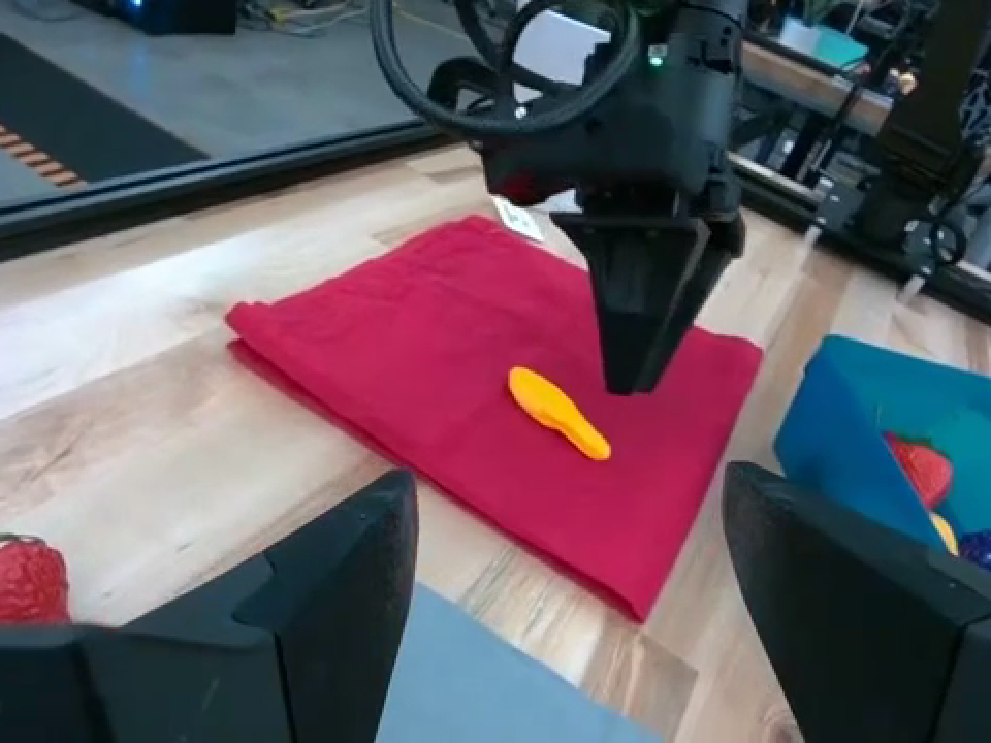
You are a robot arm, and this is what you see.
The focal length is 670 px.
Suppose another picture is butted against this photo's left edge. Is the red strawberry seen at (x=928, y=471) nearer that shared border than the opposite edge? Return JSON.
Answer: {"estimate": "no"}
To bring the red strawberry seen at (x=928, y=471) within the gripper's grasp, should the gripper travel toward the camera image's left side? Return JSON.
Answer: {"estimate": "no"}
